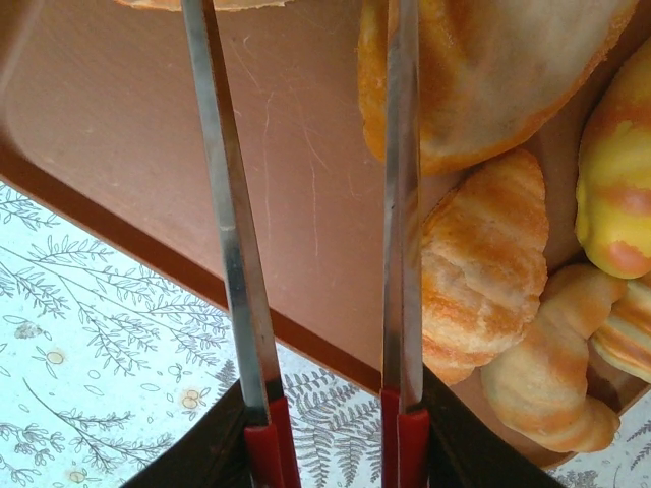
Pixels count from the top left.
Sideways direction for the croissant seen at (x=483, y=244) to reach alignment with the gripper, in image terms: left.
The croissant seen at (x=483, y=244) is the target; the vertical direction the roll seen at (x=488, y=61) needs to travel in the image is down.
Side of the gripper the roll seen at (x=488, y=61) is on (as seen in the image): right
